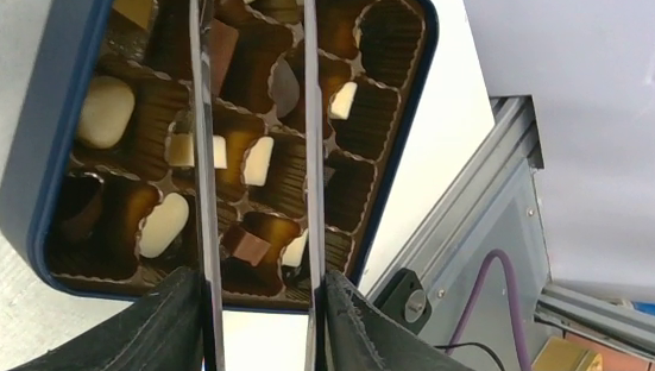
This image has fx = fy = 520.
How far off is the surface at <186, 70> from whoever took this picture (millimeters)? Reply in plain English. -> The surface at <186, 70> appears at a camera distance of 218 millimeters.
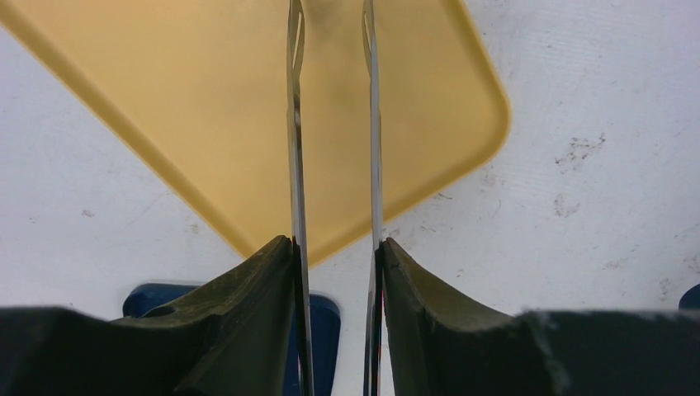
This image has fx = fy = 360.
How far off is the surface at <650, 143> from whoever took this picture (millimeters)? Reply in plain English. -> The surface at <650, 143> appears at a camera distance of 266 millimeters.
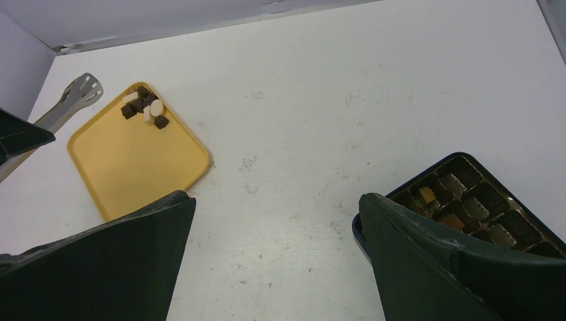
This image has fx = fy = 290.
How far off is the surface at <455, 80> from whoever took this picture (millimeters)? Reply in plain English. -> The surface at <455, 80> appears at a camera distance of 483 millimeters.
